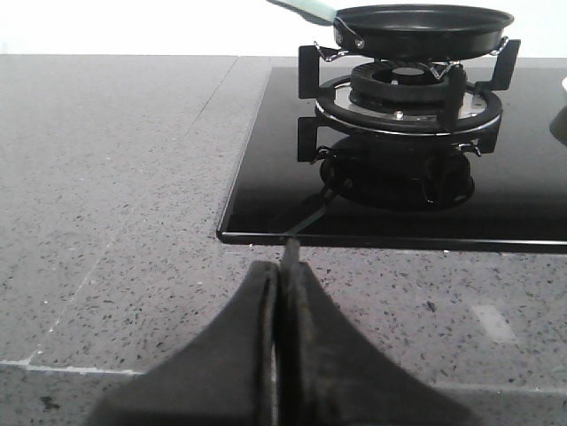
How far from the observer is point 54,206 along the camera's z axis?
28.1 cm

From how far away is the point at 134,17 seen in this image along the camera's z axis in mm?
669

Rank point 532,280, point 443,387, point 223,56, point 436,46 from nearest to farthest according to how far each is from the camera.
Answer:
point 443,387 → point 532,280 → point 436,46 → point 223,56

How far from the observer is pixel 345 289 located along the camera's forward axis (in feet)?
0.684

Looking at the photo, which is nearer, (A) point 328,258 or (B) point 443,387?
(B) point 443,387

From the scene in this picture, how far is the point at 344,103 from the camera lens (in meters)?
0.426

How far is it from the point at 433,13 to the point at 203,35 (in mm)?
363

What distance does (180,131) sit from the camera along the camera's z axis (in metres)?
0.398

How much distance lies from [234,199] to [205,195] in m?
0.022

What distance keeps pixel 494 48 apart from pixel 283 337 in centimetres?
35.5

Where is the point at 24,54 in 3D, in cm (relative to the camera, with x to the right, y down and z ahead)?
(-41.5, -22.1, 69.9)

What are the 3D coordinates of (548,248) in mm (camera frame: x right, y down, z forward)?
(142, 30, 236)

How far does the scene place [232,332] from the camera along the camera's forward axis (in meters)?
0.082

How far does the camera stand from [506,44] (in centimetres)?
41.7

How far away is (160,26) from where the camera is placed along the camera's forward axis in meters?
0.675

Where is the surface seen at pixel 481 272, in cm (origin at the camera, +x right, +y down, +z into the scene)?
(9.9, 4.0, 22.0)

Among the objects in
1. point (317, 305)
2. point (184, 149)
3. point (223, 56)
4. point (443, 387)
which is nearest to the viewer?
point (317, 305)

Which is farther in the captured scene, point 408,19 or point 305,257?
point 408,19

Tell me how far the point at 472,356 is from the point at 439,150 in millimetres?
206

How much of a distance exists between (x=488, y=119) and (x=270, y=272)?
0.335m

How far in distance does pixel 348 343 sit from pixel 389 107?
0.342 m

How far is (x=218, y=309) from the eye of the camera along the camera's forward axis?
0.197 meters
